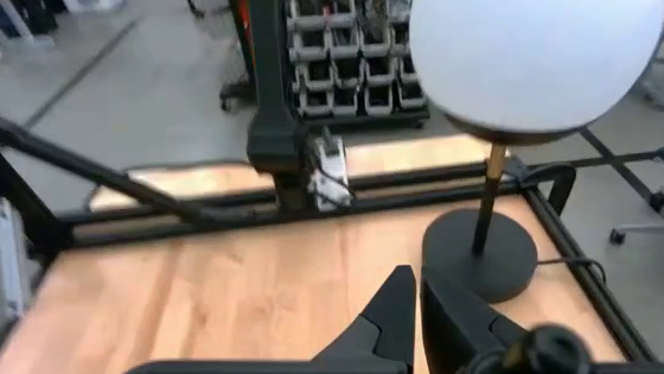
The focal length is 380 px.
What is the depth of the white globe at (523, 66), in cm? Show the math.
Actual span ≈ 17.7 cm
Opposite edges: (415, 66), (645, 66)
Span in pixels = 645 - 415 = 230 px
Distance from the camera = focal length * actual span / span in pixels = 380 * 17.7 / 230 = 29.2 cm
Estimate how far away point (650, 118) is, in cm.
235.2
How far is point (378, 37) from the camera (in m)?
2.016
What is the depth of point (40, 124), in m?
2.487
